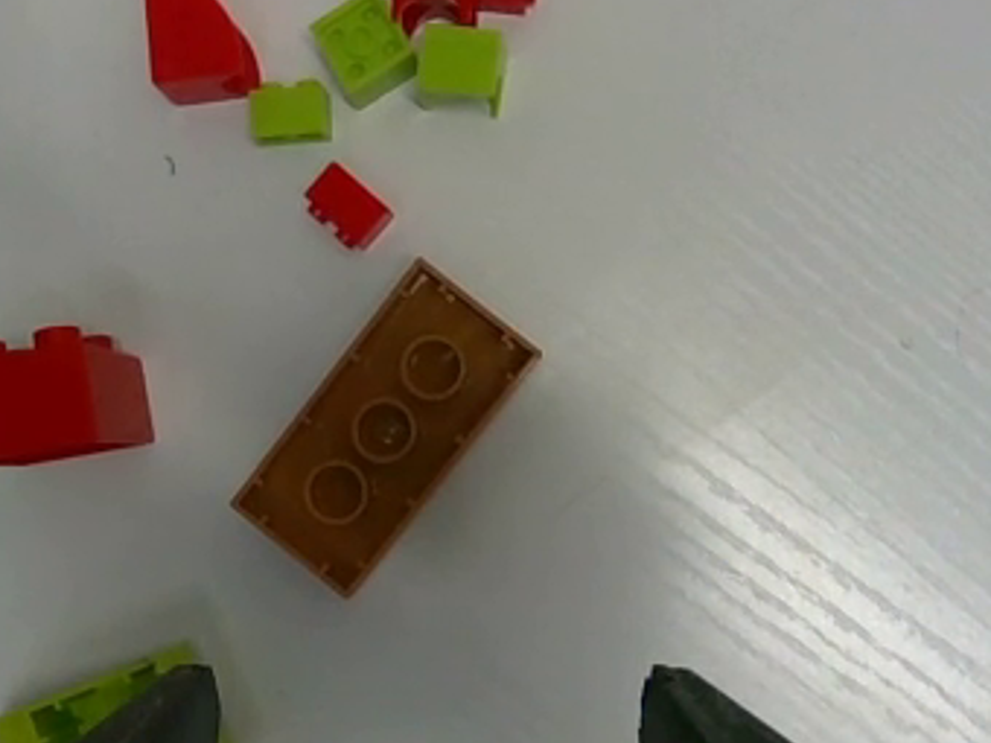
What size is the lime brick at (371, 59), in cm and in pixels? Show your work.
Actual span ≈ 1.9 cm
Edges: (341, 6), (389, 90)
Span in the image = sqrt((389 - 341)^2 + (90 - 6)^2) = 97 px
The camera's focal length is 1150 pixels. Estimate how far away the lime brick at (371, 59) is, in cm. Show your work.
Depth = focal length * actual span / span in the image = 1150 * 1.9 / 97 = 22.5 cm
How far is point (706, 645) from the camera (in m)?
0.24
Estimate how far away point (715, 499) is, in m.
0.24
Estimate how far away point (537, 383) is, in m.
0.24
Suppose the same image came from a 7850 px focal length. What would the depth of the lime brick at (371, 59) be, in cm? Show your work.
Depth = focal length * actual span / span in the image = 7850 * 1.9 / 97 = 153.8 cm
